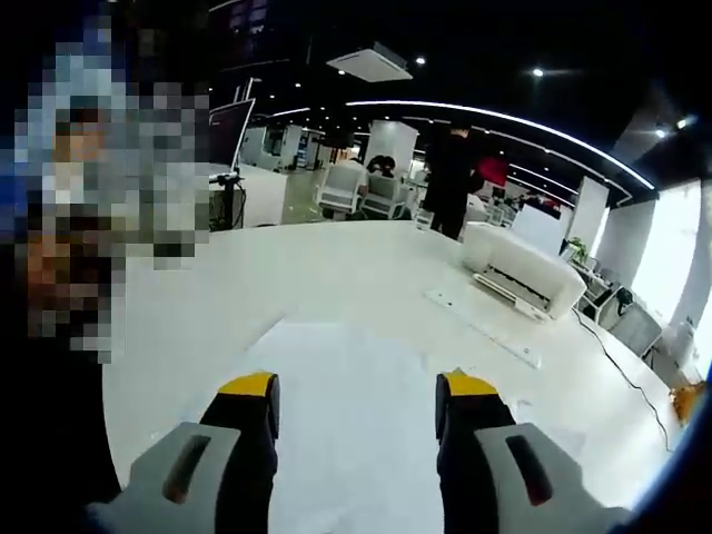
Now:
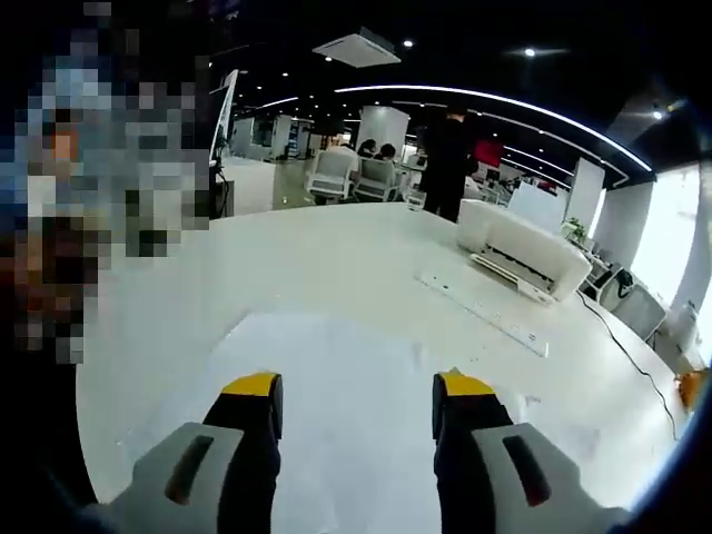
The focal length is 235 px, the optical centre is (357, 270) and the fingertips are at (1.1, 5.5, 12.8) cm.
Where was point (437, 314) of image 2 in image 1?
[440, 328]
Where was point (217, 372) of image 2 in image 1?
[231, 372]
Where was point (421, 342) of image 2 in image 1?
[426, 352]
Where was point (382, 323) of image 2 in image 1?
[391, 334]
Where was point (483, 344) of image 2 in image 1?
[481, 355]
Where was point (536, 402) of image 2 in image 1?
[528, 405]
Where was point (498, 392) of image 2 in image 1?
[500, 393]
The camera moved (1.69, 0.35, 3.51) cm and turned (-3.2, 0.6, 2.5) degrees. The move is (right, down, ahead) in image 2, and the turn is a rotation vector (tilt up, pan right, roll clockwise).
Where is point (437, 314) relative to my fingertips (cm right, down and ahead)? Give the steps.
Match in image 1: (440, 328)
Lens distortion: small
Corrected for the turn = (440, 328) rotated by (3.2, -0.6, -2.5) degrees = (438, 311)
Disparity in y = 311 - 314 = -3 px, too small to triangulate
Estimated depth: about 34.5 cm
Right of the camera: about 12.6 cm
Down from the camera: about 6.9 cm
Offset = (right, down, depth) - fingertips = (12.6, 6.9, 34.5) - (1.1, 5.5, 12.8) = (11.5, 1.4, 21.7) cm
Between the fingers? no
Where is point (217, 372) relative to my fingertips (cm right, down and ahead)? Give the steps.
Match in image 1: (231, 372)
Lens distortion: too large to triangulate
Estimated depth: about 18.9 cm
Right of the camera: about -14.0 cm
Down from the camera: about 10.3 cm
Offset = (right, down, depth) - fingertips = (-14.0, 10.3, 18.9) - (1.1, 5.5, 12.8) = (-15.1, 4.8, 6.1) cm
Between the fingers? no
